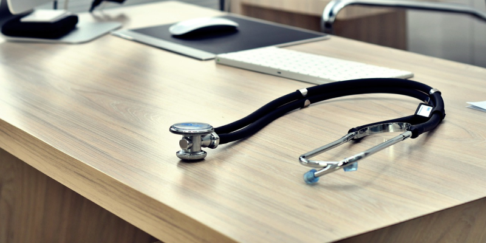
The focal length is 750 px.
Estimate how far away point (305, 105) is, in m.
0.901
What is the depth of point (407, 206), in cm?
68.1
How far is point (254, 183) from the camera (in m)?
0.718
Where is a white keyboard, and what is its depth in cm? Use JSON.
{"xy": [305, 65], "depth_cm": 104.5}
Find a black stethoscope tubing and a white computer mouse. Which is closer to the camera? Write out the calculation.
Black stethoscope tubing: at (333, 93), depth ≈ 91.7 cm
White computer mouse: at (201, 25), depth ≈ 125.9 cm
Depths: 91.7 < 125.9
Closer to the camera: black stethoscope tubing
